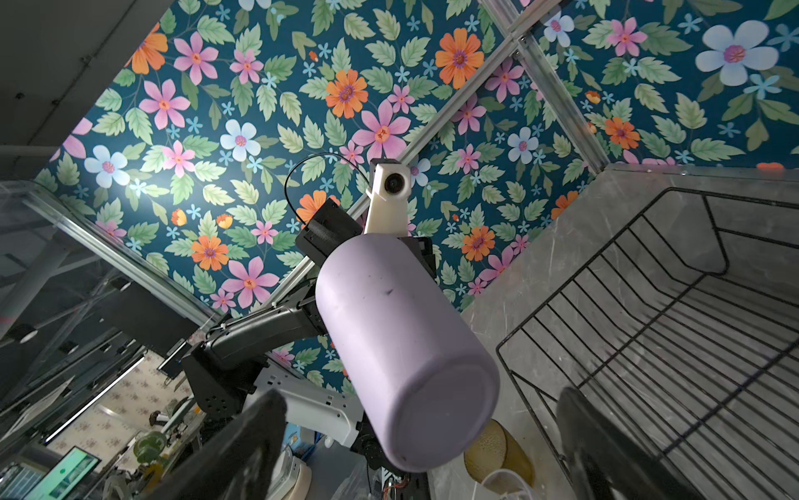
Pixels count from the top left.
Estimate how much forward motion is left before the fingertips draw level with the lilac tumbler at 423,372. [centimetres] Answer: Something like 2 cm.
